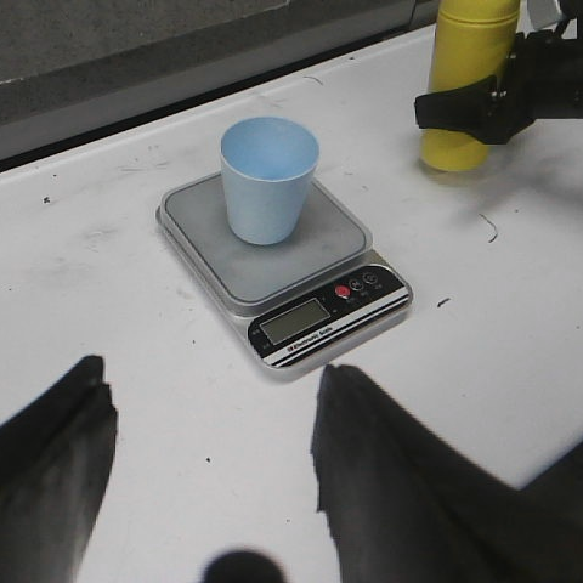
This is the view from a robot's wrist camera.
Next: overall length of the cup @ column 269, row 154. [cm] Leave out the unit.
10
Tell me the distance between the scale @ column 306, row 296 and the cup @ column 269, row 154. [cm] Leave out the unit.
12
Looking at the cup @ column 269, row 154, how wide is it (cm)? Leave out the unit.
7
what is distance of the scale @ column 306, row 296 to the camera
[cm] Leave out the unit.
48
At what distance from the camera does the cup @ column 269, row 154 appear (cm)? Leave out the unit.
48
